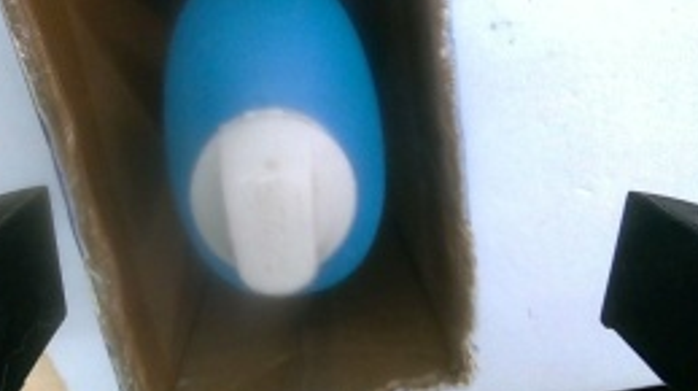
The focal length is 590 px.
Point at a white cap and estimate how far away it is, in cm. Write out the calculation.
Pixel: (273, 179)
Edges: (216, 254), (333, 138)
Apparent size = √((333 − 216)² + (254 − 138)²) = 165 px
True size ≈ 3.1 cm
Distance = focal length × true size ÷ apparent size = 590 × 3.1 ÷ 165 = 11.1 cm
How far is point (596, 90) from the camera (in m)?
0.29
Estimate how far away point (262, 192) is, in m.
0.11
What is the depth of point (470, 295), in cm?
15.0
